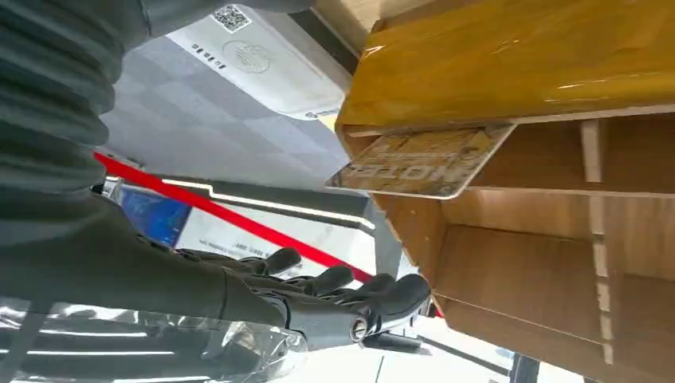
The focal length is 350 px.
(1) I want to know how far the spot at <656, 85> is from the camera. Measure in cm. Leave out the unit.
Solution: 8.7
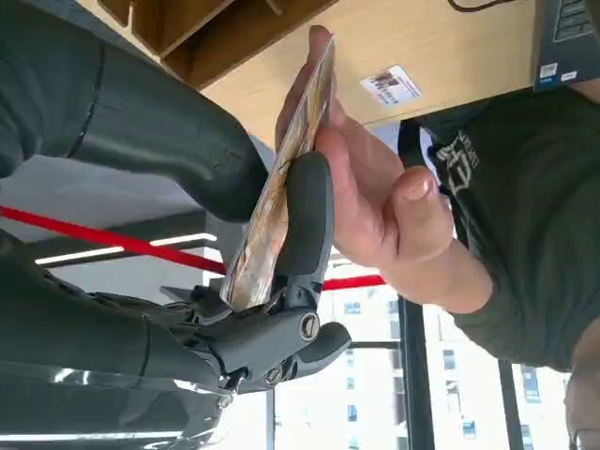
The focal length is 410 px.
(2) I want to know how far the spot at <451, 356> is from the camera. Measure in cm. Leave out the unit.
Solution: 312.1
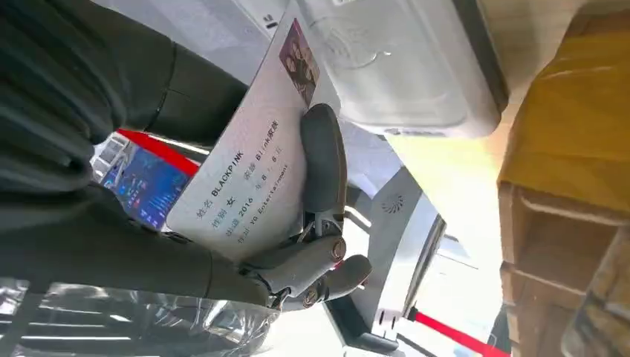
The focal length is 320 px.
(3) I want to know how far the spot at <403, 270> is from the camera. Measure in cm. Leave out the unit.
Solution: 123.2
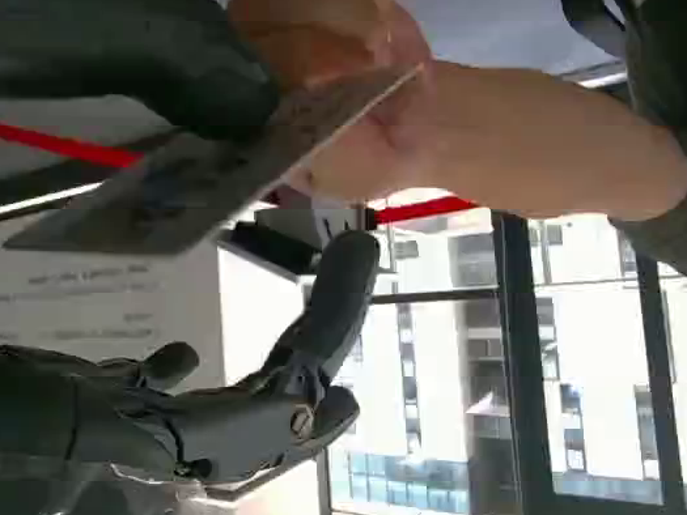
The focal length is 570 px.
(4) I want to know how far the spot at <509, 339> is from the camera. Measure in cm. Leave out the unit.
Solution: 320.7
